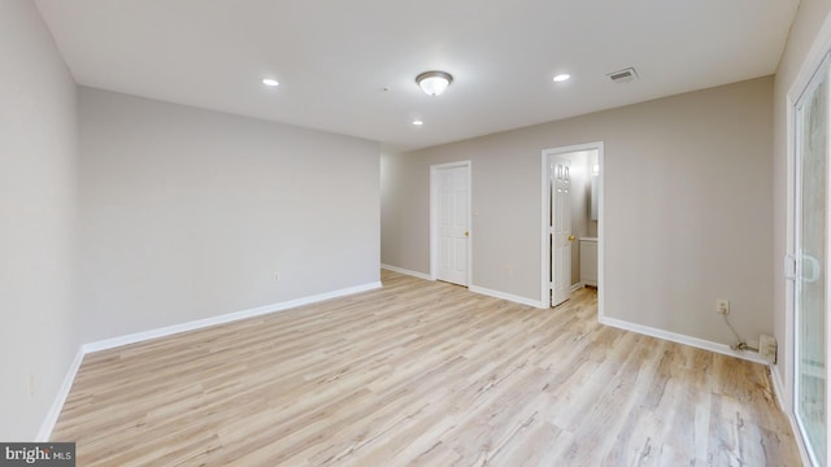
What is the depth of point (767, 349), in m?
2.639
